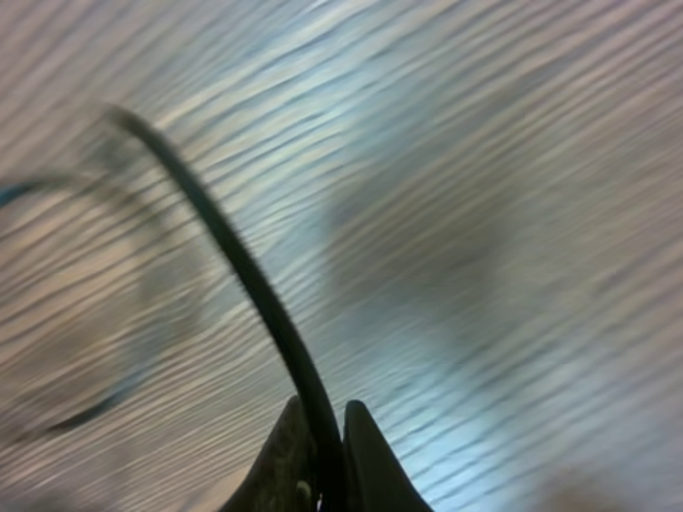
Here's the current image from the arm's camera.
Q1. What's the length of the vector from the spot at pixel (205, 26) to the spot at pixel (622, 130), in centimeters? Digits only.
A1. 18.1

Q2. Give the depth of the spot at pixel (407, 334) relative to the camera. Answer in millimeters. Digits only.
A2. 217

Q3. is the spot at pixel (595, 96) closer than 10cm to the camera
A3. no

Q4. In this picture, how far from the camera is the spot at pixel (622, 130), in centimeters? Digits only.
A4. 19.2

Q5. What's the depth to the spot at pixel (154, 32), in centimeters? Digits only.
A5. 19.6

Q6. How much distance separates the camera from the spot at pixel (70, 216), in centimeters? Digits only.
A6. 21.6

